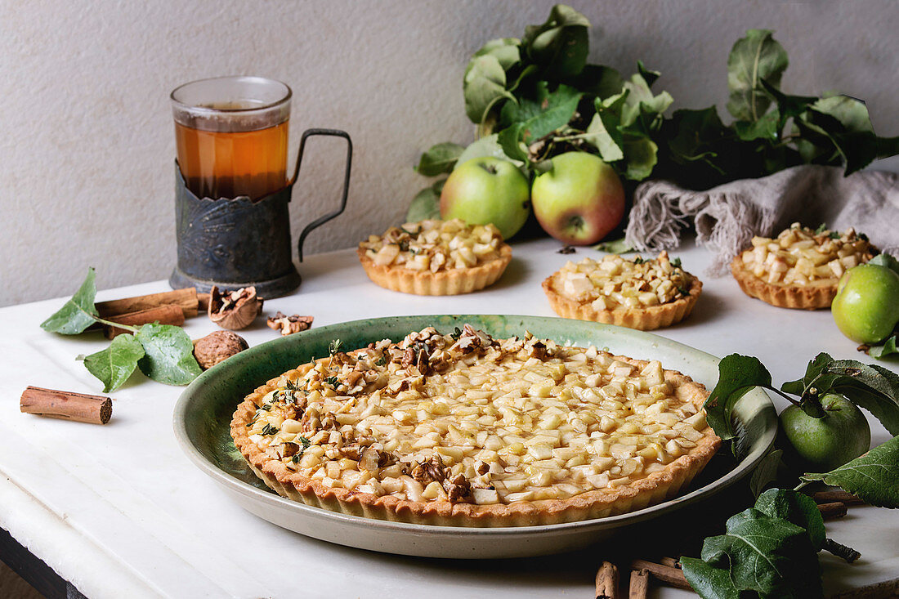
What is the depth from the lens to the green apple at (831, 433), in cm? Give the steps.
Opposite edges: (792, 447), (862, 412)
Physical size parallel to the image plane ≈ 4.3 cm
Size in the image = √((862 − 792)² + (447 − 412)²) = 78 px
Focal length ≈ 2250 px
Depth = focal length × physical size / size in the image = 2250 × 4.3 / 78 = 124.0 cm
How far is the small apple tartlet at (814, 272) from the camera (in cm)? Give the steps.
Opposite edges: (731, 272), (878, 251)
Physical size parallel to the image plane ≈ 9.5 cm
Size in the image = √((878 − 731)² + (272 − 251)²) = 148 px
Depth = focal length × physical size / size in the image = 2250 × 9.5 / 148 = 144.4 cm
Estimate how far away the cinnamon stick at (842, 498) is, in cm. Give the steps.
Opposite edges: (812, 497), (861, 499)
Physical size parallel to the image plane ≈ 2.7 cm
Size in the image = √((861 − 812)² + (499 − 497)²) = 49 px
Depth = focal length × physical size / size in the image = 2250 × 2.7 / 49 = 124.0 cm
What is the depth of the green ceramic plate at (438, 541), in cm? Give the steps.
Opposite edges: (173, 432), (775, 432)
Physical size parallel to the image plane ≈ 33.3 cm
Size in the image = 775 − 173 = 602 px
Depth = focal length × physical size / size in the image = 2250 × 33.3 / 602 = 124.5 cm
